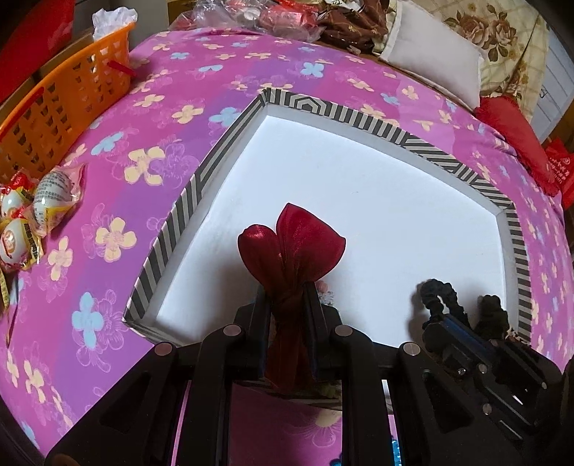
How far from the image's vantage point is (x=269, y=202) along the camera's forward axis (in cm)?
16.8

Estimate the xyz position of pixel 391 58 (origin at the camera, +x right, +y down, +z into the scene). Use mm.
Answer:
(334, -558, 496)

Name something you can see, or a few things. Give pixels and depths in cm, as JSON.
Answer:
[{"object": "red bow", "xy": [292, 248], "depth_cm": 12.0}]

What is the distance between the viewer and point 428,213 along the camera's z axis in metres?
0.185

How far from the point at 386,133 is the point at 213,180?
6.59 inches

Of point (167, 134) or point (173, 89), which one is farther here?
point (173, 89)

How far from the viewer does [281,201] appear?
0.170 metres

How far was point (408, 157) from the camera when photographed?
203mm

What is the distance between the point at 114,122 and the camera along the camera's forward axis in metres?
0.205

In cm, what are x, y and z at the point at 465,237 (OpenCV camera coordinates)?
(18.7, 0.4, 18.1)

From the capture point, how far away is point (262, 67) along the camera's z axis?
291 mm

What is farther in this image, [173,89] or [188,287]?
[173,89]

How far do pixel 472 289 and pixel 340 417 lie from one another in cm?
16.5

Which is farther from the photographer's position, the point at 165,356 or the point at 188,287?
the point at 188,287

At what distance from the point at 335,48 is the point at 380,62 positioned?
0.498 feet

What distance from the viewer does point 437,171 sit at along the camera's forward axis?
0.662 ft

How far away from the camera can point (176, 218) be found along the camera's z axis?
0.122m

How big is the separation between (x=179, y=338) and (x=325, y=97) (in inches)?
12.20
